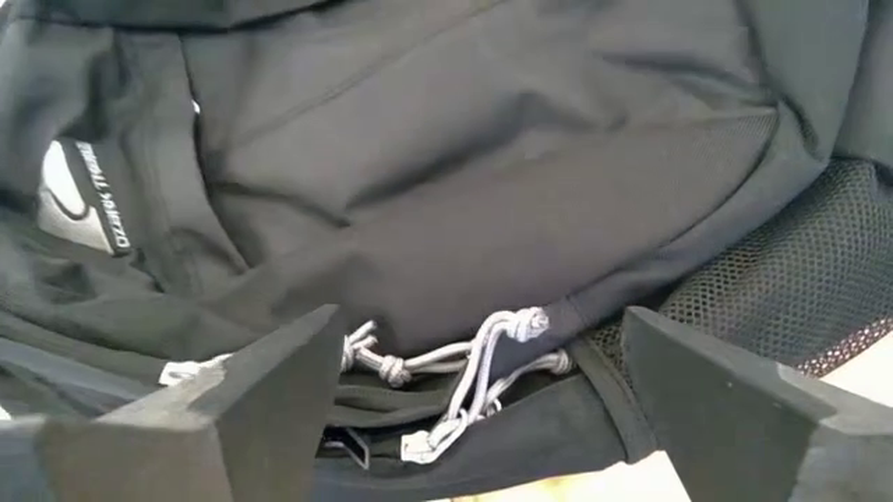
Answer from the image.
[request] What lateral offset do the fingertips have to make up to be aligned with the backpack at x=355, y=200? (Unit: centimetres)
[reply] 5 centimetres left
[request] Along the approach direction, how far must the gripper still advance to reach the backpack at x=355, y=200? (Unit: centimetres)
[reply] Around 10 centimetres
